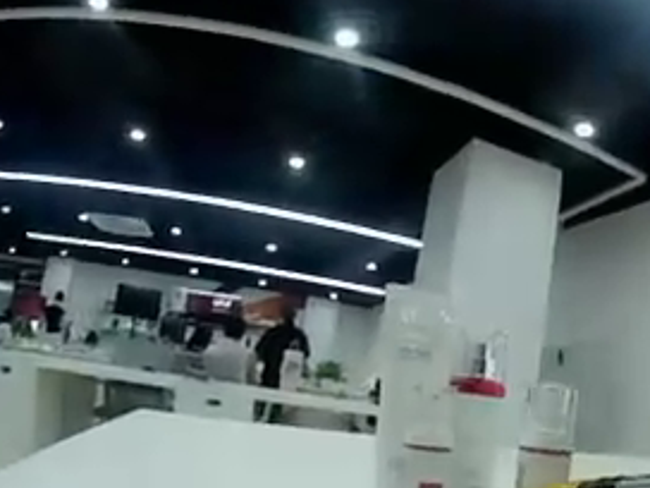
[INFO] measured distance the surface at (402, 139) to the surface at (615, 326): 7ft
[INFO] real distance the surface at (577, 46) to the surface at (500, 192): 3ft
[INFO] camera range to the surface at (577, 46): 7ft
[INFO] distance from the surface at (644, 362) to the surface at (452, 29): 7ft
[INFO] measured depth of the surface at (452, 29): 8ft
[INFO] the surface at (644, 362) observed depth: 8ft
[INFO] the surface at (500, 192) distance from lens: 10ft
